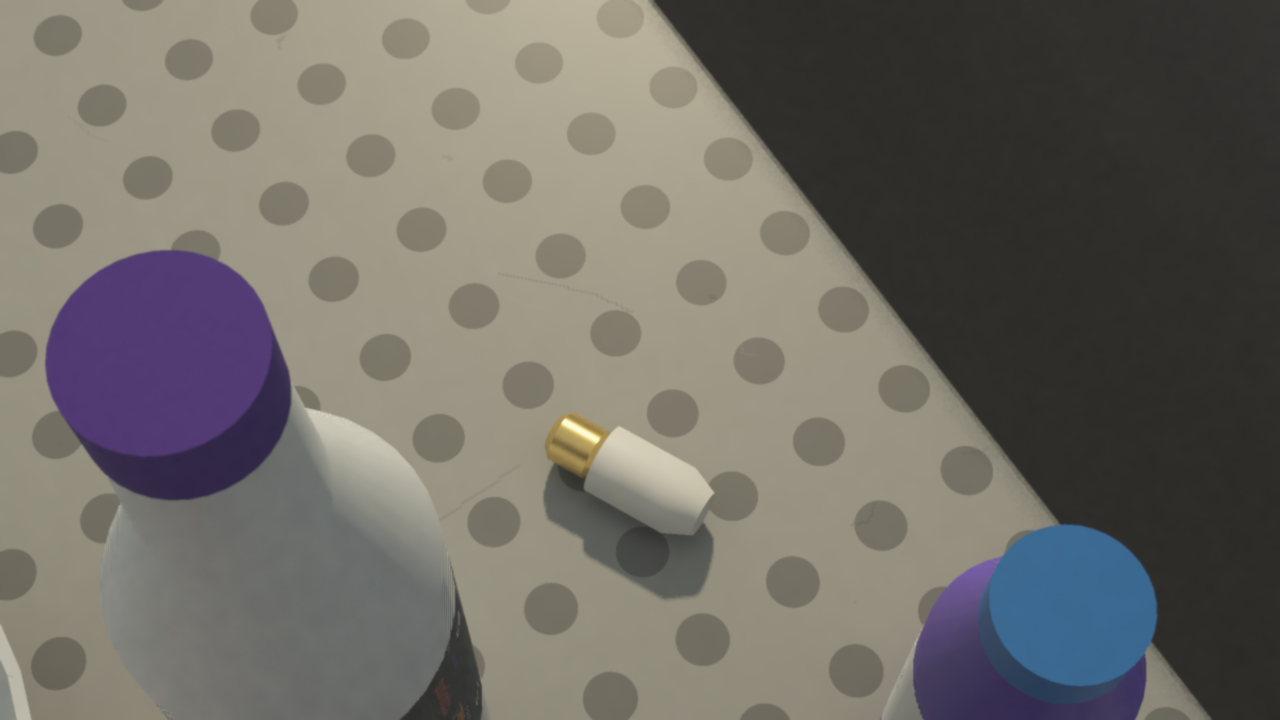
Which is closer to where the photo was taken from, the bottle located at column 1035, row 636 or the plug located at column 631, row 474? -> the bottle
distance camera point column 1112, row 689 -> 37.6 centimetres
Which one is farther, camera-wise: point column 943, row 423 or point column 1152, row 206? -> point column 1152, row 206
